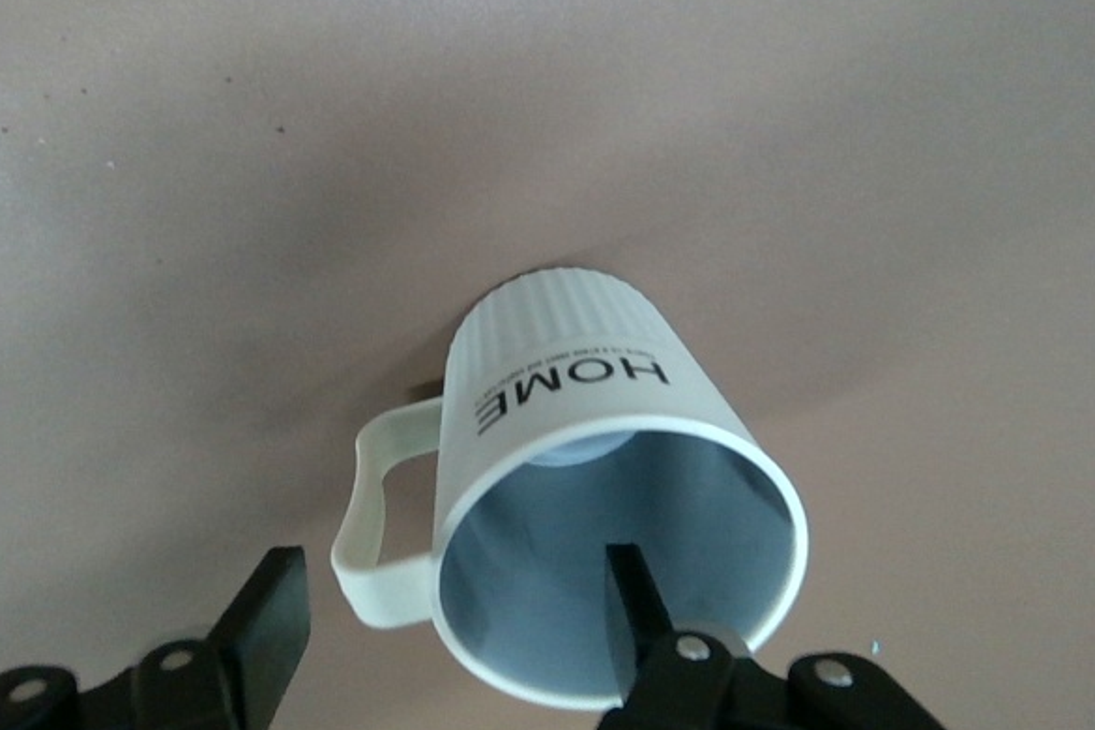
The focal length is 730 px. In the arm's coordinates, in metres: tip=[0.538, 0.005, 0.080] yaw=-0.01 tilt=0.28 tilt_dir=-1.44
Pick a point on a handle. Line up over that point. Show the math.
Handle: at (379, 511)
Going straight down, the gripper lands at: (456, 571)
Offset right in the image ~ -0.023 m
Offset up in the image ~ -0.017 m, after correcting for the viewing angle (in raw pixels, the point is above the landing spot)
Image right, in the arm's axes = (cos(yaw), sin(yaw)) = (cos(-0.01), sin(-0.01)) = (1.000, -0.010)
Image up, in the arm's axes = (-sin(yaw), cos(yaw)) = (0.010, 1.000)
Move = offset right * image right + offset up * image up = -0.023 * (1.000, -0.010) + (-0.017) * (0.010, 1.000) = (-0.023, -0.017) m
New position = tip + move = (0.538, 0.005) + (-0.023, -0.017) = (0.515, -0.012) m
Length of the move = sqrt((-0.023)**2 + (-0.017)**2) = 0.029 m
Already lined up (within 0.02 m)? 0.029 >= 0.02, so no
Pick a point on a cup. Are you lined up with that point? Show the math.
Cup: at (603, 495)
Going straight down, the gripper lands at: (456, 571)
Offset right in the image ~ 0.045 m
Offset up in the image ~ -0.027 m, after correcting for the viewing angle (in raw pixels, the point is above the landing spot)
Image right, in the arm's axes = (cos(yaw), sin(yaw)) = (cos(-0.01), sin(-0.01)) = (1.000, -0.010)
Image up, in the arm's axes = (-sin(yaw), cos(yaw)) = (0.010, 1.000)
Move = offset right * image right + offset up * image up = 0.045 * (1.000, -0.010) + (-0.027) * (0.010, 1.000) = (0.045, -0.027) m
New position = tip + move = (0.538, 0.005) + (0.045, -0.027) = (0.583, -0.022) m
Length of the move = sqrt(0.045**2 + (-0.027)**2) = 0.052 m
Lined up (within 0.02 m)? 0.052 >= 0.02, so no
